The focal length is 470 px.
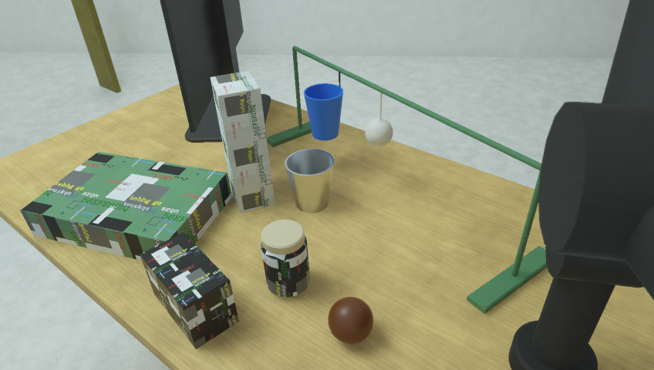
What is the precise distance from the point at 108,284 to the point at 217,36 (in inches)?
21.03

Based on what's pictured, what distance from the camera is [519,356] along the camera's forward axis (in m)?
0.533

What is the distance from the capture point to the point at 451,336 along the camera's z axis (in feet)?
1.957

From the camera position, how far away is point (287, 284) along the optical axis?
0.636m

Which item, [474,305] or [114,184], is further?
[114,184]

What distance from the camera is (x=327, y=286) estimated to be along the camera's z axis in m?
0.672

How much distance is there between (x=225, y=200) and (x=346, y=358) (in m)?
0.373

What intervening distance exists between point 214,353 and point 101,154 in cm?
48.7

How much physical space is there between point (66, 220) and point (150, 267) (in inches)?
8.69

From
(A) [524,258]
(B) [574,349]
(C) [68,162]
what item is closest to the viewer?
(B) [574,349]

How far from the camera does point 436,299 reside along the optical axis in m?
0.646

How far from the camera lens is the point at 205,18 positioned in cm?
89.5

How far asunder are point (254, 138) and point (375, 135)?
0.197 meters

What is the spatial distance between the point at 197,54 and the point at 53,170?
39.2 cm

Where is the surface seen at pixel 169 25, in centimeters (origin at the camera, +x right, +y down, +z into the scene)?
(-23.7, -24.0, 70.8)

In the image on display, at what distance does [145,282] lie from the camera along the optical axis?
69.0 cm

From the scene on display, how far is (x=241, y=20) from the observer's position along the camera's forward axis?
1223 mm

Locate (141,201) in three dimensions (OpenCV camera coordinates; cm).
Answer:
(-29.9, 2.7, 75.9)

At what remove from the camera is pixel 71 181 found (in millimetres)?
814

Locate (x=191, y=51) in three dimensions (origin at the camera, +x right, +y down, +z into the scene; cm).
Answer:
(-23.1, -22.8, 80.6)

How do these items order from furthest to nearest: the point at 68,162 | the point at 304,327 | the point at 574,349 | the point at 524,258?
the point at 68,162 → the point at 524,258 → the point at 304,327 → the point at 574,349

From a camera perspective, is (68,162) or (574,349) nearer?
(574,349)

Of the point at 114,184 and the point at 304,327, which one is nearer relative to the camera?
the point at 304,327
